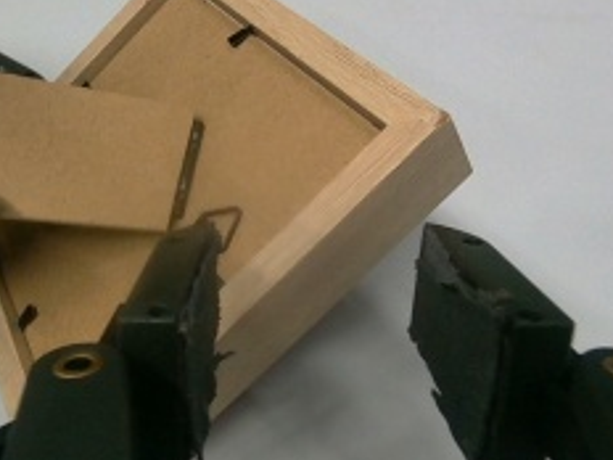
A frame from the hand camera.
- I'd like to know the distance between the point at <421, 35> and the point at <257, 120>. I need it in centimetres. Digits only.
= 15.5
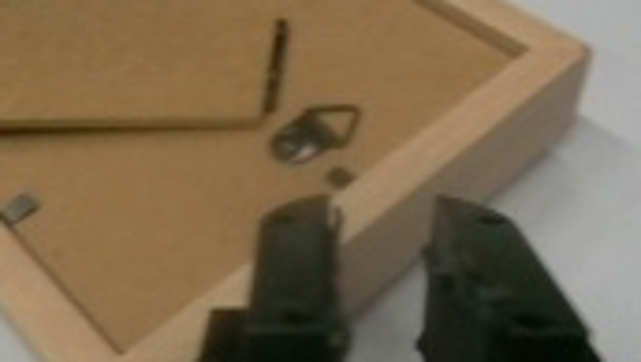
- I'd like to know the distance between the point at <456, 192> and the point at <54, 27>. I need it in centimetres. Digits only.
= 9.6
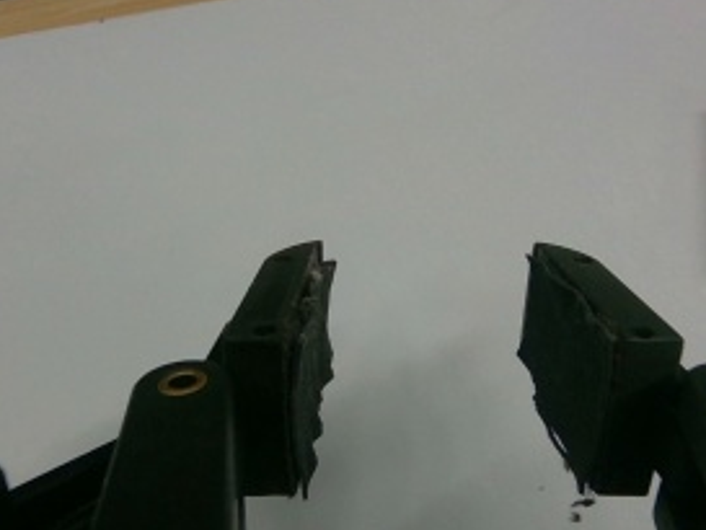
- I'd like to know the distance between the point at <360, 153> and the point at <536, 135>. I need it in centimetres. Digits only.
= 8.3
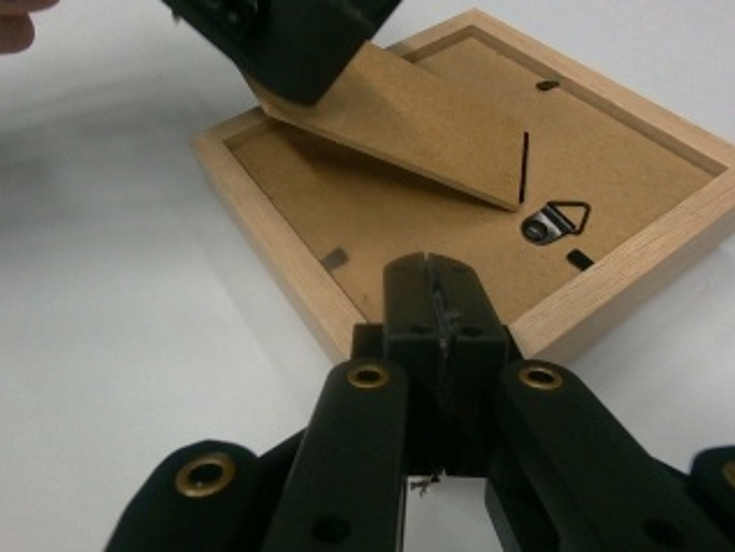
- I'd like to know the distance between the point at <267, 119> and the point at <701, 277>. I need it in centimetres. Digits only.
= 14.2
